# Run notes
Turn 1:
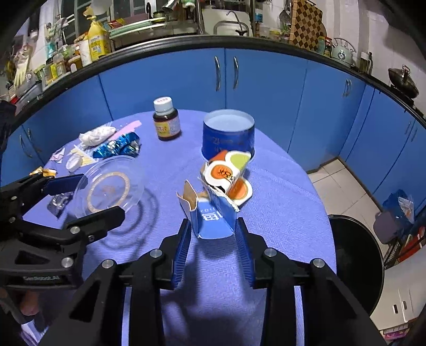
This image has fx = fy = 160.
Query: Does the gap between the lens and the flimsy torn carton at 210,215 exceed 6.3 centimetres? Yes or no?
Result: yes
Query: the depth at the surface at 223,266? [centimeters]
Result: Estimated at 13.3 centimetres.
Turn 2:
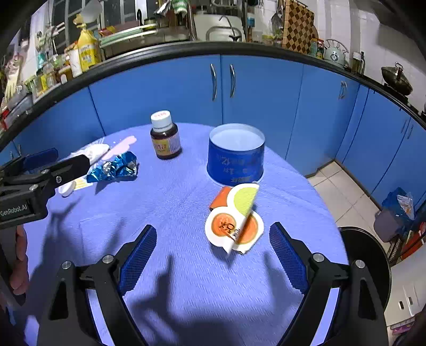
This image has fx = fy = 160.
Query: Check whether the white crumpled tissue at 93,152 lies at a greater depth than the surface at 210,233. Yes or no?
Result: yes
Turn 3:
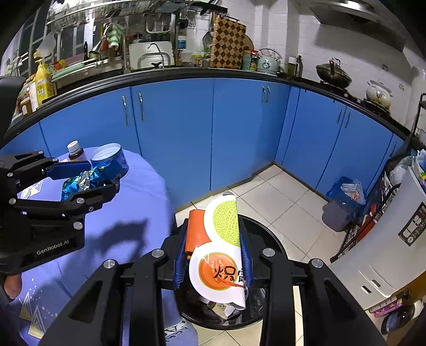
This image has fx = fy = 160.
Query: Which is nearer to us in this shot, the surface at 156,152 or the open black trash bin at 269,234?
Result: The open black trash bin at 269,234 is closest.
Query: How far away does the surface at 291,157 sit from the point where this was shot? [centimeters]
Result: Somewhere near 123.1 centimetres.
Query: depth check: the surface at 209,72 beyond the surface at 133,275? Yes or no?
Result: yes
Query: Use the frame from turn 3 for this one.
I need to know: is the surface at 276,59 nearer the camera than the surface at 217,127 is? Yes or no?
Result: no
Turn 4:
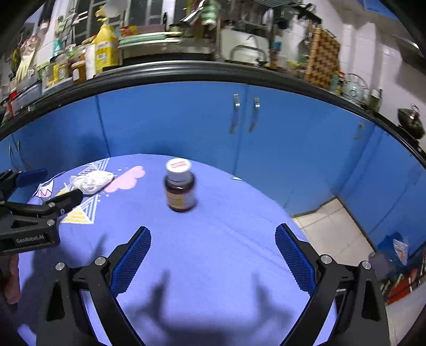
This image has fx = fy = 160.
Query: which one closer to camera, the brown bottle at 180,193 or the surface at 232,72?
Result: That's the brown bottle at 180,193.
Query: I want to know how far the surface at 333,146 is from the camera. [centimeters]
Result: That's 62.4 centimetres.
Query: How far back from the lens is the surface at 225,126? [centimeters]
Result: Depth: 42.8 centimetres.
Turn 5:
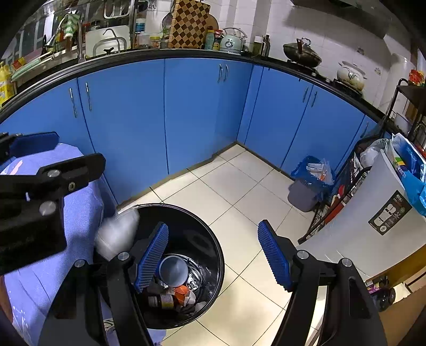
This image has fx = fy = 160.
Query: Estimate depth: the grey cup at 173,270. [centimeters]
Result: The grey cup at 173,270 sits about 36.4 centimetres away.
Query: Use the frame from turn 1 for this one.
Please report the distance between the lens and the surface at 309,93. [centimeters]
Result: It's roughly 55.4 centimetres from the lens.
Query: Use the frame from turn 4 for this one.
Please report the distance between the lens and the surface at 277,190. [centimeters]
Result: Somewhere near 70.0 centimetres.
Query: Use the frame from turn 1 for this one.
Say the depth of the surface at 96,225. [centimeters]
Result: I'd say 8.9 centimetres.
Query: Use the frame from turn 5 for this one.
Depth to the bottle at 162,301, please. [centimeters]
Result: I'd estimate 29.5 centimetres.
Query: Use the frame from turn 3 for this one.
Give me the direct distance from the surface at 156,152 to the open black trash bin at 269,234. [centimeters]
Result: I get 57.1 centimetres.
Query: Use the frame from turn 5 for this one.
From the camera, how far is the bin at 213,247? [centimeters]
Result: Around 25.8 centimetres.
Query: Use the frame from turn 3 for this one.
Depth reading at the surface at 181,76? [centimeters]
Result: It's about 54.2 centimetres away.
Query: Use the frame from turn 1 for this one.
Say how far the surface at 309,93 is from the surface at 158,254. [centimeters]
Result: The distance is about 78.9 centimetres.
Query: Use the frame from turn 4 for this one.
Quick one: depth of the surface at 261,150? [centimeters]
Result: Close to 52.2 centimetres.
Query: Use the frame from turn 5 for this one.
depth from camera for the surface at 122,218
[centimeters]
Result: About 26.1 centimetres from the camera.
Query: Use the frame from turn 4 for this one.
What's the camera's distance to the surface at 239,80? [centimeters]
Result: Depth: 35.0 centimetres.
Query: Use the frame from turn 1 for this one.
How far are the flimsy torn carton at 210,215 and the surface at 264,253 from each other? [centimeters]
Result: Around 6.6 centimetres, point to point.
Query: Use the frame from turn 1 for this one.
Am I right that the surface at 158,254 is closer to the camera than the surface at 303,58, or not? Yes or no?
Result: yes
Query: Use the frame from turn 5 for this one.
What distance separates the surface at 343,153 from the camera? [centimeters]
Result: The camera is 78.2 centimetres from the surface at 343,153.
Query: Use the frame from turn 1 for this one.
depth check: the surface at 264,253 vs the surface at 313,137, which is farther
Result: The surface at 313,137 lies farther out.
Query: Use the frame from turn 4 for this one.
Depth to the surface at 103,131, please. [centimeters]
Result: The surface at 103,131 sits about 33.1 centimetres away.
